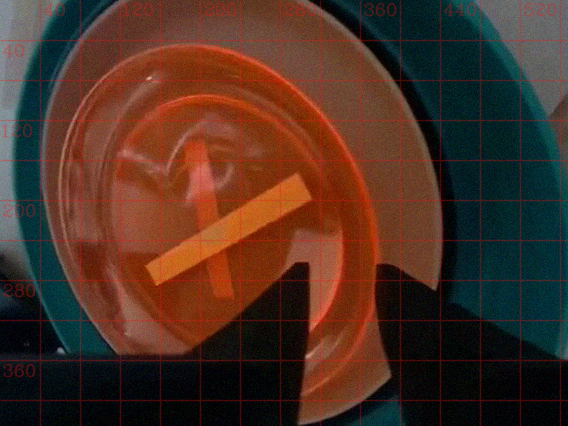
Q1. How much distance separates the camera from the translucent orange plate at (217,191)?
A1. 15.6 cm.

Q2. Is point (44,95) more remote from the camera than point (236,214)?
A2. Yes.

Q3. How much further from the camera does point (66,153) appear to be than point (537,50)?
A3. 4.6 cm.

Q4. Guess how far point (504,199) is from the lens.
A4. 11.5 cm.

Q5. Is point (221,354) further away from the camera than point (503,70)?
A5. No.

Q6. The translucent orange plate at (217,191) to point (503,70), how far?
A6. 10.7 cm.

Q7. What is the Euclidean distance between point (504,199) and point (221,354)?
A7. 10.0 cm.

